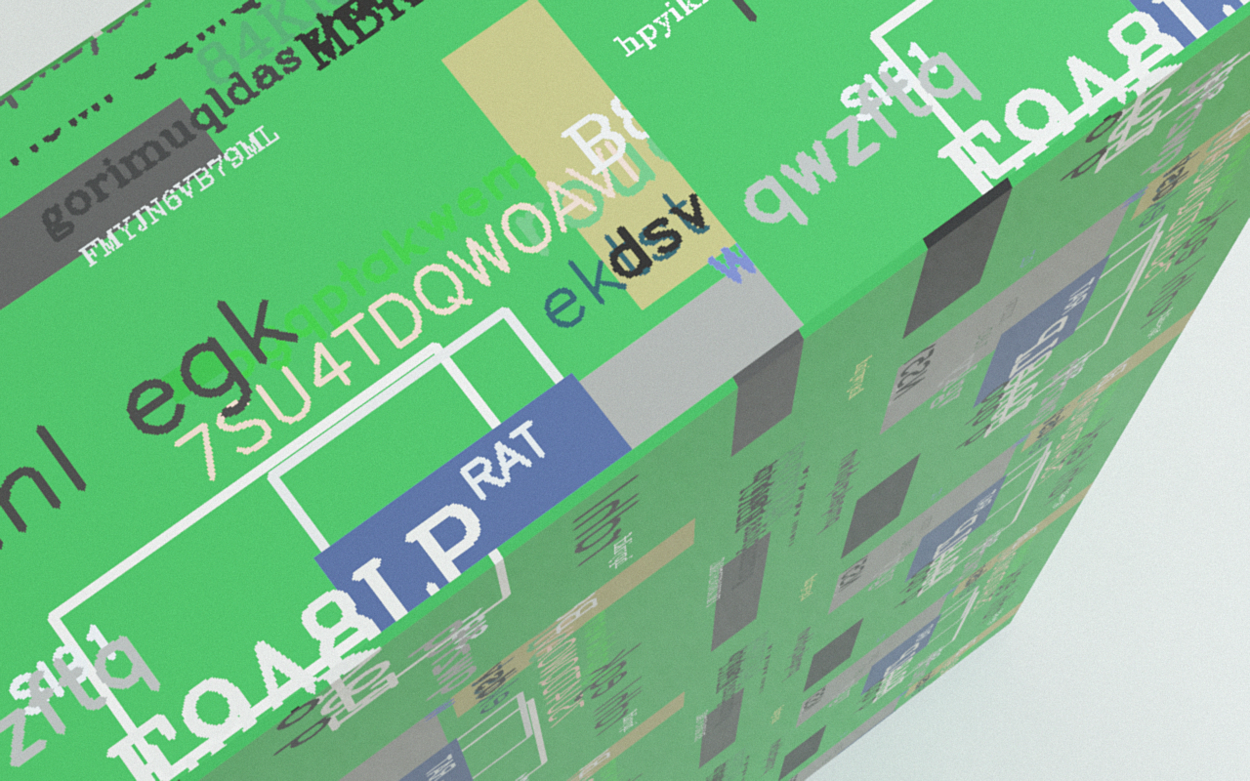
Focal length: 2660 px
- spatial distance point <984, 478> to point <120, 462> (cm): 15.4
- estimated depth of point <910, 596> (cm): 38.4
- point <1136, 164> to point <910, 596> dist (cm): 15.1
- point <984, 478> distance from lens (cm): 33.8
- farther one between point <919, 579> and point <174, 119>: point <919, 579>
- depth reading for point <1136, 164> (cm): 24.2
